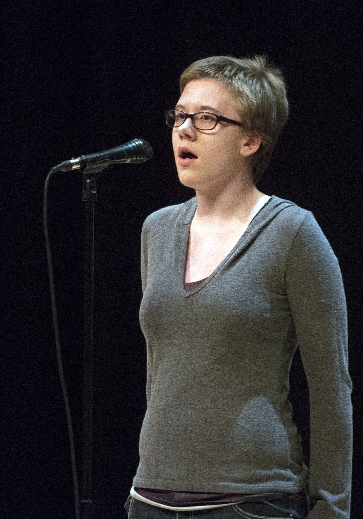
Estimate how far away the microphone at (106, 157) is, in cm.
720.5
